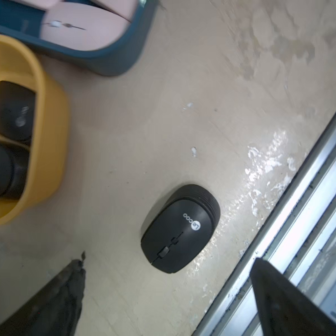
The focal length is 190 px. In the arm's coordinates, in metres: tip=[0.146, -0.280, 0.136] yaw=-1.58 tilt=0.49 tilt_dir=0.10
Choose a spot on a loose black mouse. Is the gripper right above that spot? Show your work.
Loose black mouse: at (181, 230)
Where the gripper would land: (178, 217)
Error right in the image: about 0.002 m
Error up in the image: about -0.013 m
Image right, in the arm's axes = (cos(yaw), sin(yaw)) = (cos(-1.58), sin(-1.58)) = (-0.009, -1.000)
Image up, in the arm's axes = (-sin(yaw), cos(yaw)) = (1.000, -0.009)
Move = error right * image right + error up * image up = 0.002 * (-0.009, -1.000) + (-0.013) * (1.000, -0.009) = (-0.013, -0.002) m
Goal = tip + move = (0.146, -0.280) + (-0.013, -0.002) = (0.133, -0.282) m
Length of the move = sqrt((-0.013)^2 + (-0.002)^2) = 0.013 m
Lined up (within 0.02 m)? 0.013 < 0.02, so yes
